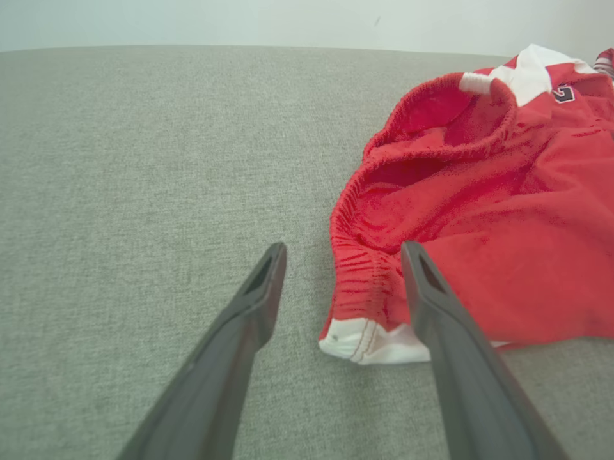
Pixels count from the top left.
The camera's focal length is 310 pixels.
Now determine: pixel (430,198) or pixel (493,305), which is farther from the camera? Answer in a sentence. As for pixel (430,198) and pixel (493,305), the farther away is pixel (430,198).
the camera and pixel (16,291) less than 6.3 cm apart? nope
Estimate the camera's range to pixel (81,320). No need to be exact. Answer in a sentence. The distance from the camera to pixel (81,320) is 14 cm.
